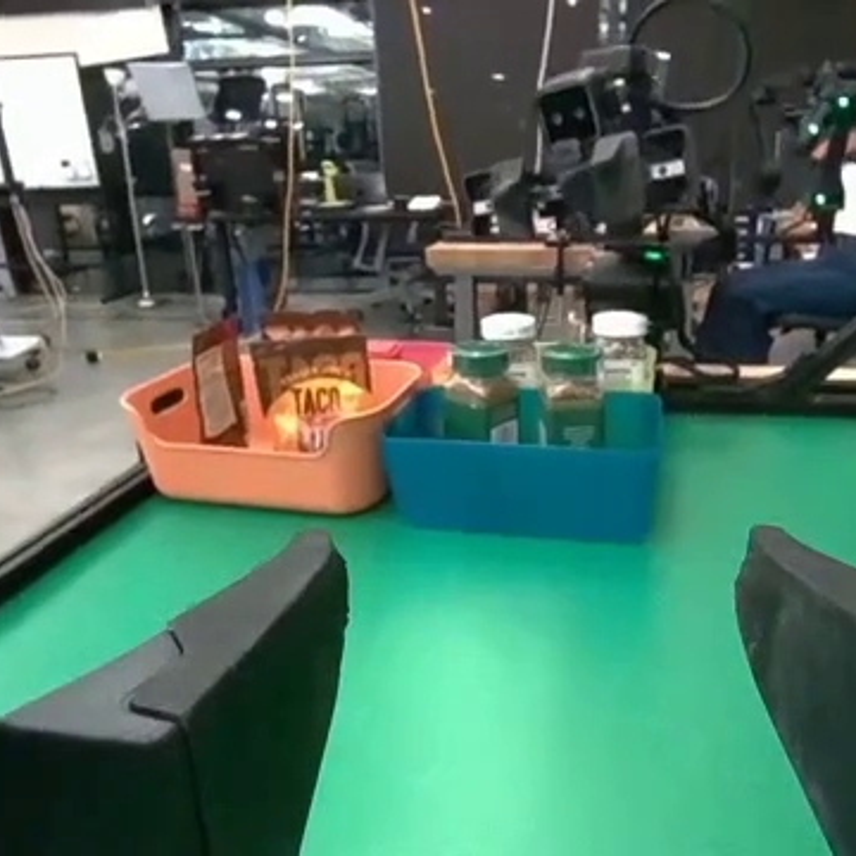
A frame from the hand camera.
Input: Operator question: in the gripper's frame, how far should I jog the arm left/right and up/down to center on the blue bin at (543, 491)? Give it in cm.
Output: Right 3.8 cm / down 15.6 cm.
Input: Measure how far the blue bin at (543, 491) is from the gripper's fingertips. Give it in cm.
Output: 40.9 cm.
